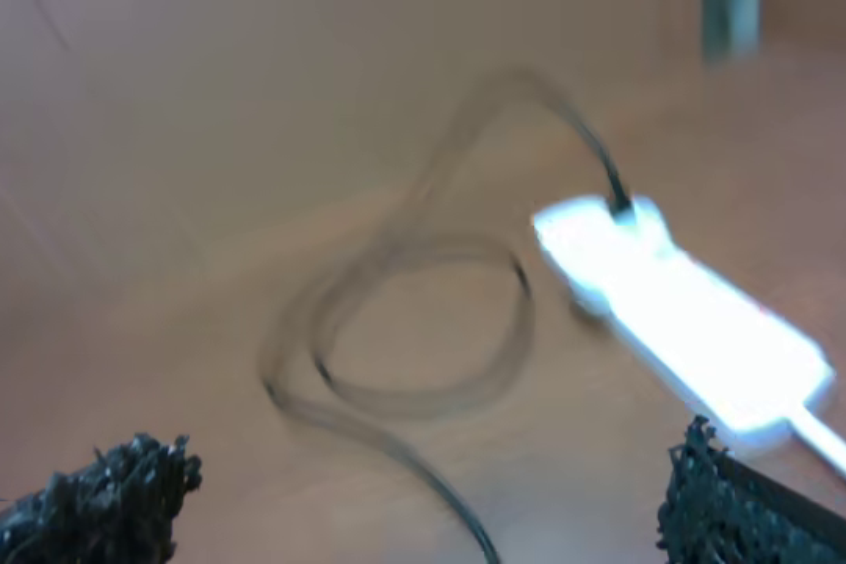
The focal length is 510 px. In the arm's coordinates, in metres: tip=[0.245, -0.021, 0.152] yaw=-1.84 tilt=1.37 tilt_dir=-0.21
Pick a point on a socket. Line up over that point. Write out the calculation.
Socket: pixel (685, 320)
Where the gripper would land: below the image
Gap right in the image: about 0.105 m
Gap up in the image: about 0.160 m
Image right, in the arm's axes = (cos(yaw), sin(yaw)) = (cos(-1.84), sin(-1.84)) = (-0.266, -0.964)
Image up, in the arm's axes = (-sin(yaw), cos(yaw)) = (0.964, -0.266)
Move = gap right * image right + gap up * image up = 0.105 * (-0.266, -0.964) + 0.160 * (0.964, -0.266) = (0.126, -0.144) m
Goal = tip + move = (0.245, -0.021) + (0.126, -0.144) = (0.371, -0.165) m
Distance to move = sqrt(0.126^2 + (-0.144)^2) = 0.191 m
Lined up before moving (within 0.02 m)? 0.191 >= 0.02, so no
